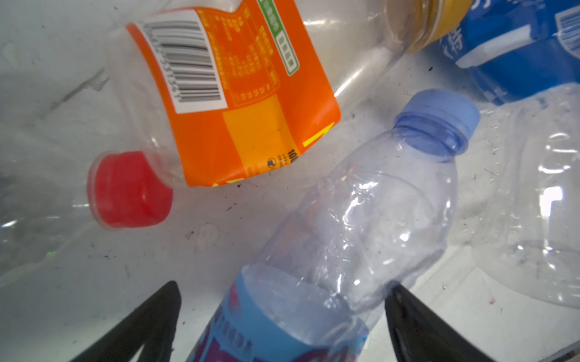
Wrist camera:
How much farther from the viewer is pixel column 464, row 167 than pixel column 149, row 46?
~7.1 centimetres
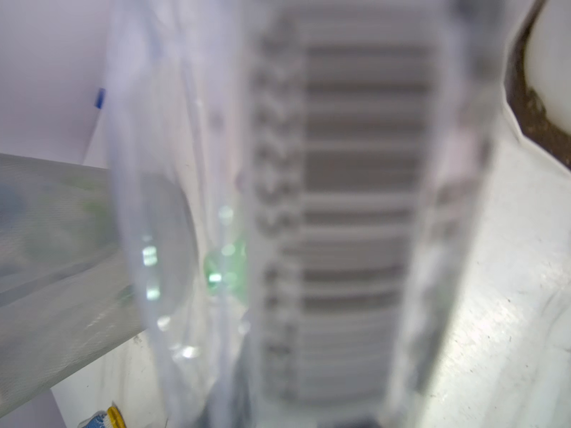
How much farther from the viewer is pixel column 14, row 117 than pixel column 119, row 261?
~14.2 centimetres
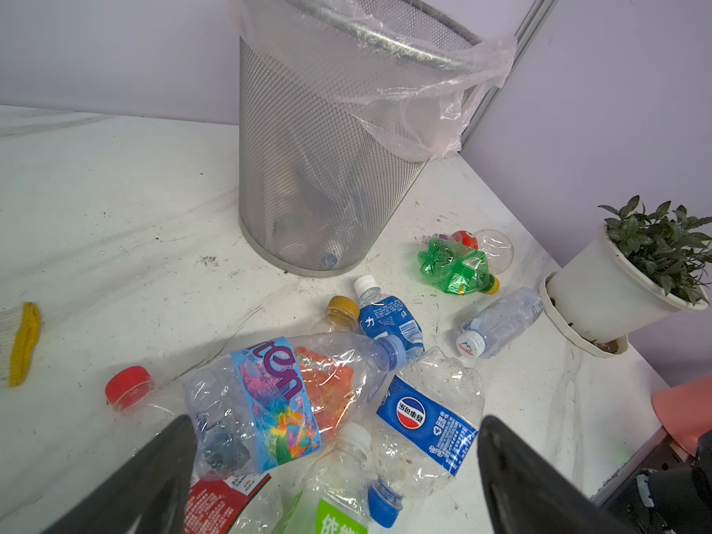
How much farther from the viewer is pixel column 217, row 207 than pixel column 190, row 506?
~23.8 centimetres
